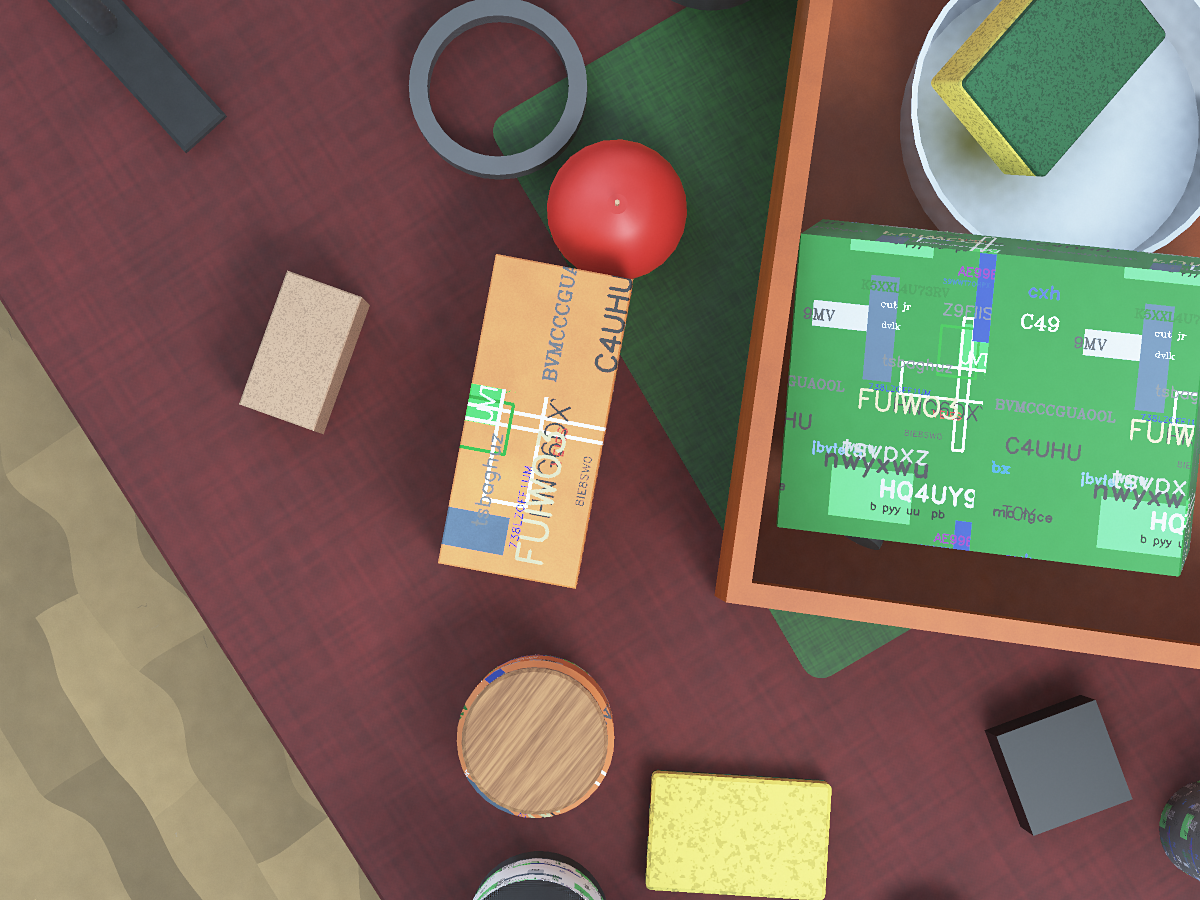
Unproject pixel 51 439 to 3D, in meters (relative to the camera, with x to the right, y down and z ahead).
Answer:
(-0.405, -0.008, 2.472)

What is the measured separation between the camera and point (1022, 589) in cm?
181.0

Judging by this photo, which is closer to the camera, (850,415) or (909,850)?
(850,415)

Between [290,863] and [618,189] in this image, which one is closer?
[618,189]

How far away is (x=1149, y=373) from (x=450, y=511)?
0.364 meters

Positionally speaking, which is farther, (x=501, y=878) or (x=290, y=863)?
(x=290, y=863)

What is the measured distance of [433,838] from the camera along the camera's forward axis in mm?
1810

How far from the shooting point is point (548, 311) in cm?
172.4

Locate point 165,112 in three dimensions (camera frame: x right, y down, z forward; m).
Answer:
(-0.235, -0.182, 1.808)

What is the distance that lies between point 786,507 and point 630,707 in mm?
187

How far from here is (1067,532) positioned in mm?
1649

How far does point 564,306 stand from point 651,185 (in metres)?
0.084

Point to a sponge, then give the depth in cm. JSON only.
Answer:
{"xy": [738, 835], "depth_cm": 178.1}

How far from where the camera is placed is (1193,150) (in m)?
1.812

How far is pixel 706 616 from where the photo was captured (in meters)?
1.813

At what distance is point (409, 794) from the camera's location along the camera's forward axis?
1.811 meters

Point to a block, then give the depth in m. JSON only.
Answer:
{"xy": [1058, 764], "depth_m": 1.755}

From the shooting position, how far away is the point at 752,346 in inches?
69.68

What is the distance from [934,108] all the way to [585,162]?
0.199 meters
